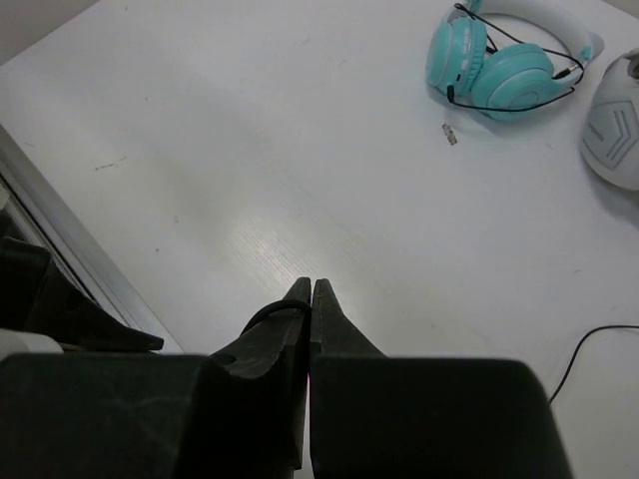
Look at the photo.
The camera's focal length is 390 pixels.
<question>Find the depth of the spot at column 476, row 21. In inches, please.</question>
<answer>It's 17.0 in away.</answer>
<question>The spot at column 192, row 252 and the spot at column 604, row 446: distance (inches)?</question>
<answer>roughly 17.2 in</answer>
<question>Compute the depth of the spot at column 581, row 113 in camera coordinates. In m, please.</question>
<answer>Estimated at 0.465 m.</answer>
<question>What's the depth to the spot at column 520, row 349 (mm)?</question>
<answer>The depth is 375 mm.</answer>
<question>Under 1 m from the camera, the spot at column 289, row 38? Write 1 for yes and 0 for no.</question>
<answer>1</answer>
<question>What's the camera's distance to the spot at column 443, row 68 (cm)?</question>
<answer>It's about 43.8 cm away.</answer>
